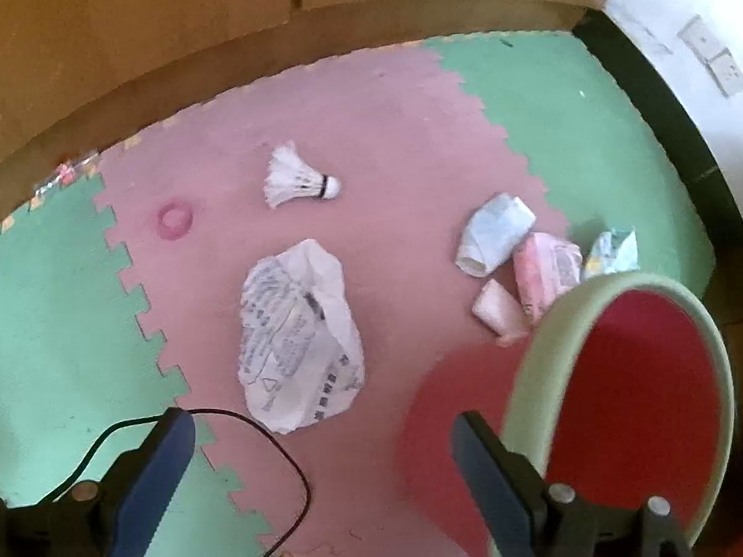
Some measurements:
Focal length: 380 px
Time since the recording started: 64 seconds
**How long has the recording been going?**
The recording has been going for 64 seconds.

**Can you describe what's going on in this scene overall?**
A gripper's two dark fingers reach over a floor of interlocking pink and green foam mats. Scattered on it are a white shuttlecock, a pink ring, a crinkled white printed bag or sheet and several small crumpled wrappers or packets. A bin with a red inside and a pale green rim is on the right, and a black cable runs along the lower left.

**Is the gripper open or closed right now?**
It's open.

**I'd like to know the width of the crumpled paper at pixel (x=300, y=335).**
4.2 inches

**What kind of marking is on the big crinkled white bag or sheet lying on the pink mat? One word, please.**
Text

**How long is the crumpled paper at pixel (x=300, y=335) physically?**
6.3 inches

